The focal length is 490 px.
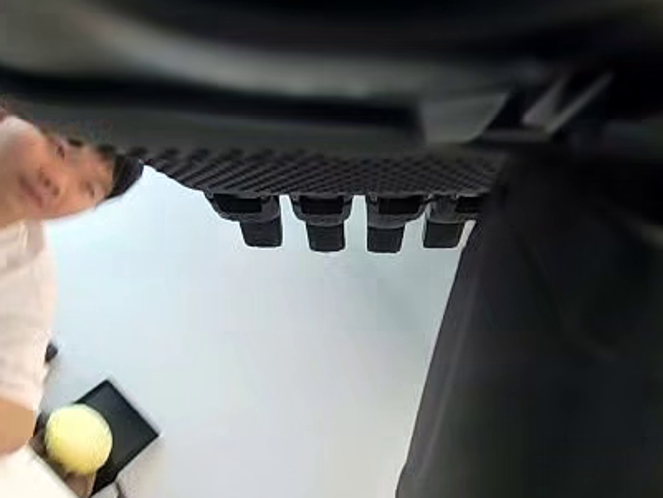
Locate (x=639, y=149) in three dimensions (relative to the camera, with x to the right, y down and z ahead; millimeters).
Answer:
(28, -9, 46)

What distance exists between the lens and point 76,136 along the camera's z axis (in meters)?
0.06

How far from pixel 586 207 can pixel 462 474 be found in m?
0.03

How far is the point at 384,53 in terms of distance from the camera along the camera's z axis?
4.5cm

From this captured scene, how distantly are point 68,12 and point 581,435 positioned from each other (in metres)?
0.06

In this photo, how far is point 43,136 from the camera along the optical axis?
2.497 feet

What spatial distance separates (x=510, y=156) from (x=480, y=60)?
11mm

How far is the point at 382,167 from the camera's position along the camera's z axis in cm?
6.5

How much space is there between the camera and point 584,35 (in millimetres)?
43

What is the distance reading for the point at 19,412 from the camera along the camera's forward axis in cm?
71.7

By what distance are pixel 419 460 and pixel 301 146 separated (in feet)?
0.14

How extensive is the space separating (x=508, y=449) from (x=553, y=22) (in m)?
0.04

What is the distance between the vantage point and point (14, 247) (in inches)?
32.26

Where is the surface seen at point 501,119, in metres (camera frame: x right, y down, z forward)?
(0.016, -0.012, 0.050)

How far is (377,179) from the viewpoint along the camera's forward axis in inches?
2.76

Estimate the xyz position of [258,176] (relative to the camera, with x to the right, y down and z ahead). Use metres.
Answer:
(-0.011, -0.011, 0.078)

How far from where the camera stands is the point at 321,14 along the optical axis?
0.04 meters
